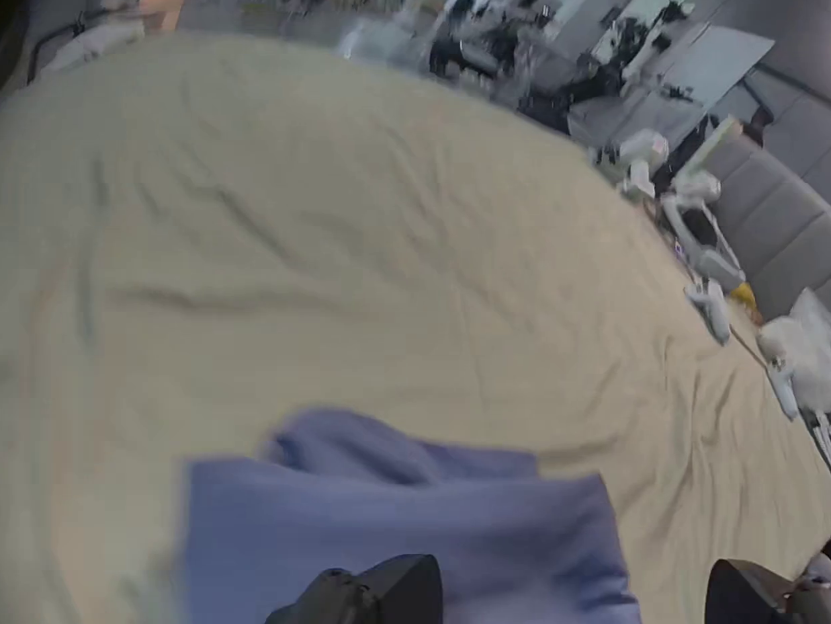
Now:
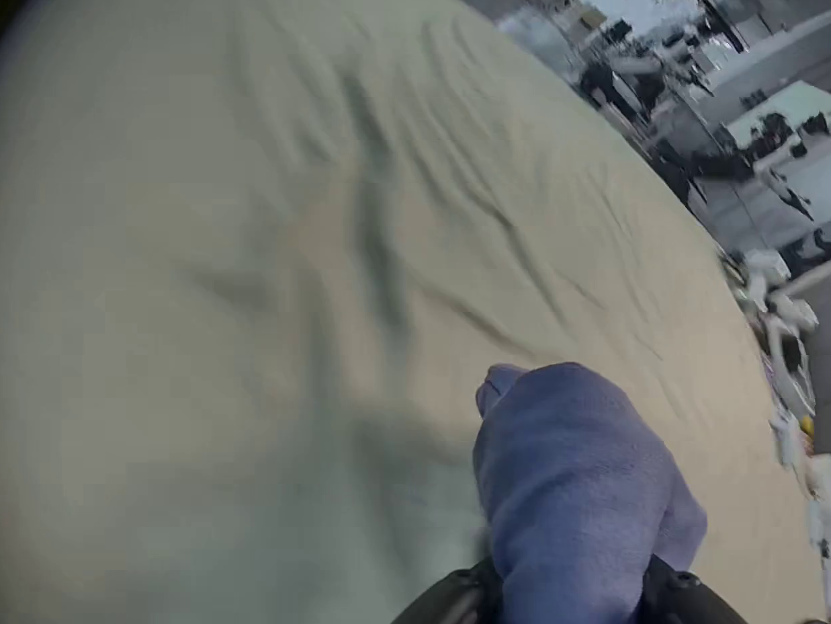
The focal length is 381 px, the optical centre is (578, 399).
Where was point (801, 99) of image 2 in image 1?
out of view
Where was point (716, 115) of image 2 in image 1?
[578, 45]
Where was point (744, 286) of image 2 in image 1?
[627, 178]
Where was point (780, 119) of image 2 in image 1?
[633, 21]
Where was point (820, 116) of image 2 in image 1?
[673, 4]
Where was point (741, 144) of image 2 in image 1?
[604, 59]
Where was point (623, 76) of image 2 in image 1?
[470, 41]
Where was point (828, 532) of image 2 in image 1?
[807, 399]
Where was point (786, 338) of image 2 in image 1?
[688, 212]
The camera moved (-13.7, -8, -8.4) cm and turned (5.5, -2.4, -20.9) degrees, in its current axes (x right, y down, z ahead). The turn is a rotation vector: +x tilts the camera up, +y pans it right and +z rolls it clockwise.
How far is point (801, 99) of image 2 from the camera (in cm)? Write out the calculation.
Match in image 1: out of view, so can't triangulate
Depth: about 273.5 cm
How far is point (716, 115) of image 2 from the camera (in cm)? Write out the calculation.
Match in image 1: (578, 45)
Lens distortion: too large to triangulate
Depth: about 419.1 cm
